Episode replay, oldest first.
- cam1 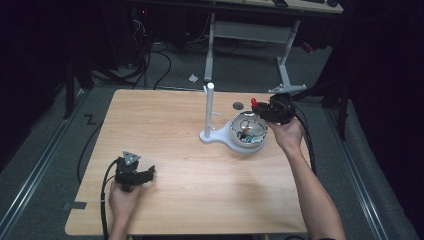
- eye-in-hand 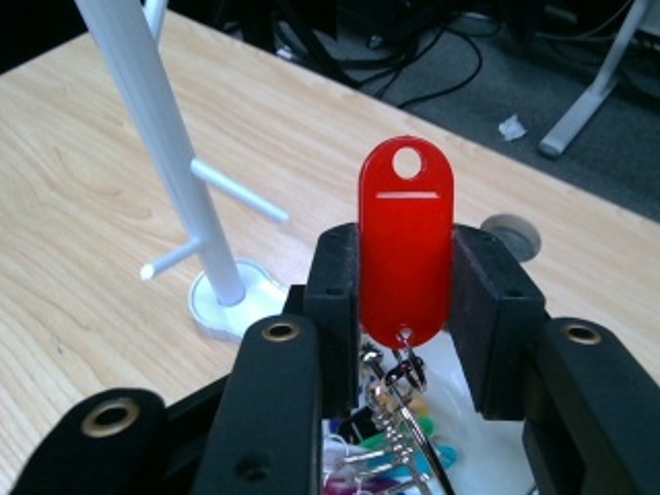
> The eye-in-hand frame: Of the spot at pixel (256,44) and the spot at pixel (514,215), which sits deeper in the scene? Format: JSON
{"result": "spot at pixel (256,44)"}
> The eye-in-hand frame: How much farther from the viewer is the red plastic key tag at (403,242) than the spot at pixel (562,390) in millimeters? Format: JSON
{"result_mm": 45}
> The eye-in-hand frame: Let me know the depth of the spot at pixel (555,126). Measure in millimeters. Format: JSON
{"result_mm": 1317}
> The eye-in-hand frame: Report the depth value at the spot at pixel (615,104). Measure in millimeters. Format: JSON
{"result_mm": 1400}
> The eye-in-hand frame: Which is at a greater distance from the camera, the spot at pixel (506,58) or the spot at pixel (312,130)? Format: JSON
{"result": "spot at pixel (506,58)"}
